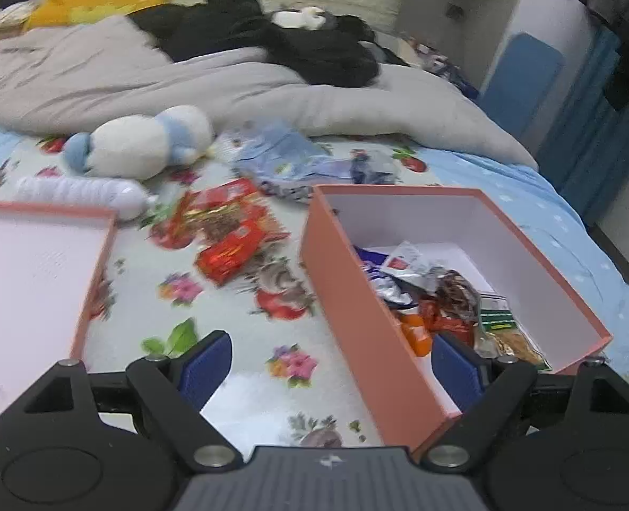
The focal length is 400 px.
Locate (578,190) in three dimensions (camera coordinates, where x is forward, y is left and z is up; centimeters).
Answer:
(207.6, -164.9, 40.0)

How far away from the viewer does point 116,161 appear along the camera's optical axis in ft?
1.728

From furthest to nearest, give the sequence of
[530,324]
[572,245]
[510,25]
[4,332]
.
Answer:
[510,25]
[572,245]
[530,324]
[4,332]

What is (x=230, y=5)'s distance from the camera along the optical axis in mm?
1038

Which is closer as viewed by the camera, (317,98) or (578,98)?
(317,98)

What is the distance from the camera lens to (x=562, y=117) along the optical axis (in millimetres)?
2098

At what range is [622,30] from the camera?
0.925m

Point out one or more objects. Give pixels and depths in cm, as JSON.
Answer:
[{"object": "white bottle", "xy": [78, 194], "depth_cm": 49.6}, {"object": "plush toy", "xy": [142, 146], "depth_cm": 54.1}]

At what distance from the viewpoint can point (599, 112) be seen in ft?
6.023

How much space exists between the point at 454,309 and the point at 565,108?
231.4cm

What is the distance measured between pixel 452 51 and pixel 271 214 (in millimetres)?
2003

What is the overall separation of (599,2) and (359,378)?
5.503 feet

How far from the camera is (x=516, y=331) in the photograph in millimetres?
535

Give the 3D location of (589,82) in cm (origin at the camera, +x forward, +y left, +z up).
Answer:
(187.2, -170.6, 107.7)

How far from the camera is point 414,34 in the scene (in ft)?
6.505

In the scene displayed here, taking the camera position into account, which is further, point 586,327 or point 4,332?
point 586,327

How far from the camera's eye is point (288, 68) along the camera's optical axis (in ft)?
3.073

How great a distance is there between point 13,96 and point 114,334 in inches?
26.83
